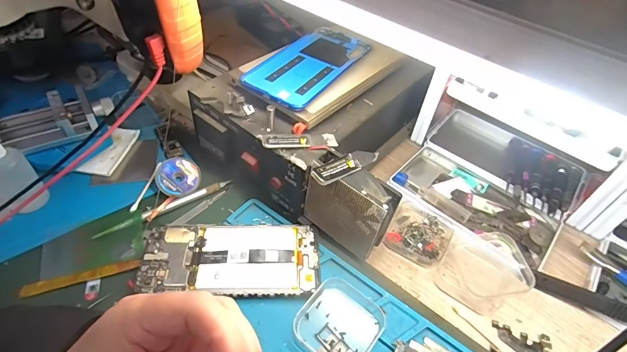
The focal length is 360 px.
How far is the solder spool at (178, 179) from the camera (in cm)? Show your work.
Edge pixels: (155, 177), (201, 177)
Real size ≈ 5.1 cm
Size in the image = 201 - 155 = 46 px
Depth = focal length × real size / size in the image = 360 × 5.1 / 46 = 39.9 cm
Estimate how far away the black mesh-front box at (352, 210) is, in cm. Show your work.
Edge pixels: (308, 175), (385, 230)
Real size ≈ 9.0 cm
Size in the image = √((385 - 308)² + (230 - 175)²) = 95 px
Depth = focal length × real size / size in the image = 360 × 9.0 / 95 = 34.1 cm
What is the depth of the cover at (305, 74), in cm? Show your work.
Edge pixels: (240, 82), (370, 47)
Real size ≈ 15.0 cm
Size in the image = √((370 - 240)² + (82 - 47)²) = 135 px
Depth = focal length × real size / size in the image = 360 × 15.0 / 135 = 40.0 cm
